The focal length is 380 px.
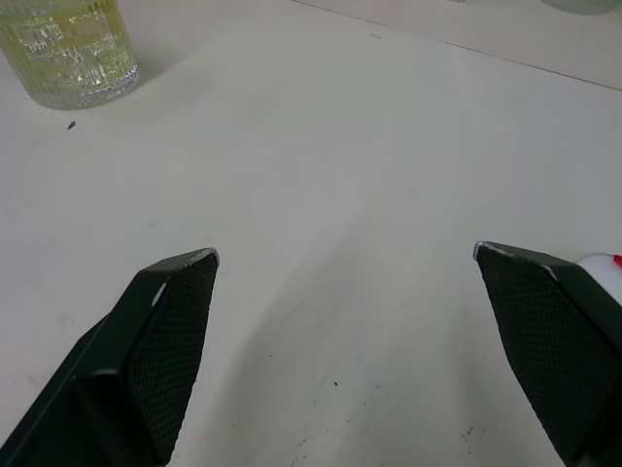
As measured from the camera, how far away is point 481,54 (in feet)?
0.972

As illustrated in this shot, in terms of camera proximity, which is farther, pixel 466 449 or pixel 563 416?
pixel 466 449

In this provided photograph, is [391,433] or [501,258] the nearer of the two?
[501,258]

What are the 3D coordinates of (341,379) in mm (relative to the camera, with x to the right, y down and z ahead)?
(11, 51, 132)

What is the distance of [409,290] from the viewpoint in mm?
154

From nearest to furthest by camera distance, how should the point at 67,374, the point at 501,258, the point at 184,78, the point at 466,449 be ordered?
1. the point at 67,374
2. the point at 501,258
3. the point at 466,449
4. the point at 184,78

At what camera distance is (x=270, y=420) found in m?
0.123

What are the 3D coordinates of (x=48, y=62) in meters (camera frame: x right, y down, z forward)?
(-0.147, -0.095, 0.211)

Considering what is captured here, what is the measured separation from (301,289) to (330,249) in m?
0.024

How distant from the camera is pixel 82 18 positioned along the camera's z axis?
0.207 m

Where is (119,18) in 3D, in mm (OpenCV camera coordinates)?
(-117, -130, 230)

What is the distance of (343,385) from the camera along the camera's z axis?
5.13 inches

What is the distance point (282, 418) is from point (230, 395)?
19 mm

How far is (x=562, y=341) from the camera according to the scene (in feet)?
0.223

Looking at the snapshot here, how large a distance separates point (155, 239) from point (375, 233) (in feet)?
0.323

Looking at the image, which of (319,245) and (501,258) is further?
(319,245)

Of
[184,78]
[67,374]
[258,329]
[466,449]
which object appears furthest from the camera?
[184,78]

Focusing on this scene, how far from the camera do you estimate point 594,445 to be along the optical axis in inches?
2.46

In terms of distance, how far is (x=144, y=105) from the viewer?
239 millimetres

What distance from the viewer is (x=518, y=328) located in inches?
3.24

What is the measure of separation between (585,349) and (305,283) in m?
0.105

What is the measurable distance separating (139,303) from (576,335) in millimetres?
76

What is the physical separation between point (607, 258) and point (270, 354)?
145 mm
